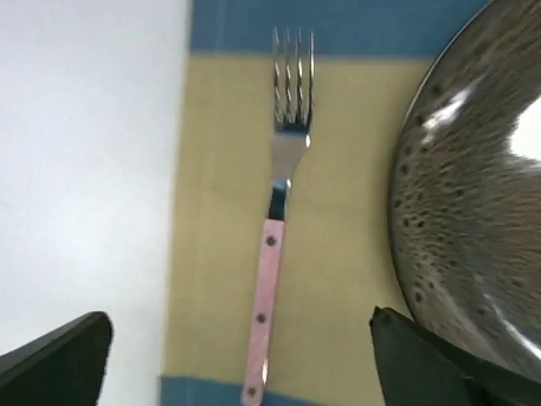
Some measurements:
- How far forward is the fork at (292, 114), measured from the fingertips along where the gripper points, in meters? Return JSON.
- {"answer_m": 0.155}
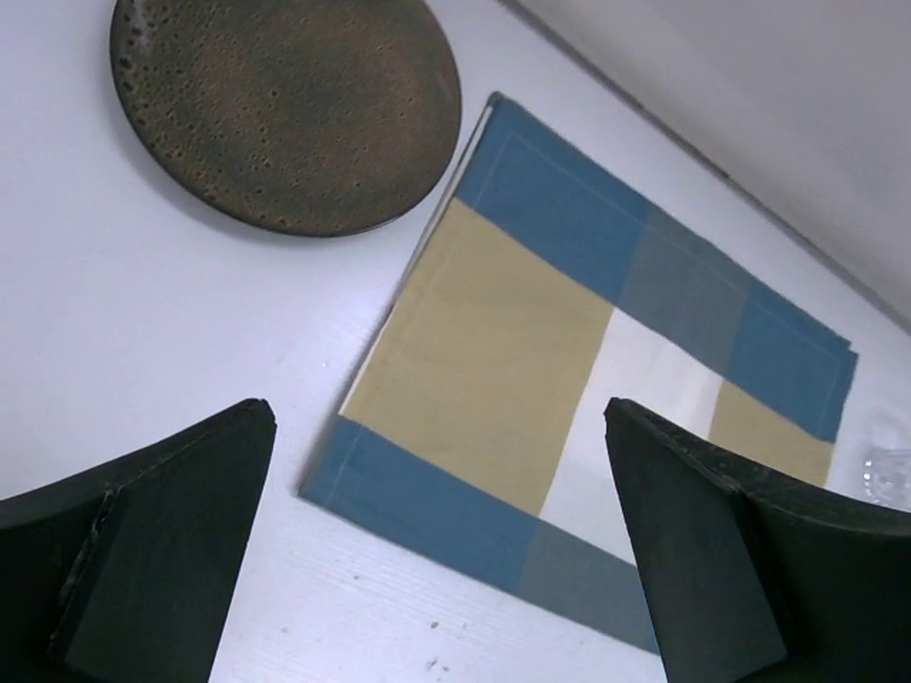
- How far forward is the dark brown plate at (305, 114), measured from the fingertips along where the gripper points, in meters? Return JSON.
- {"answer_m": 0.311}
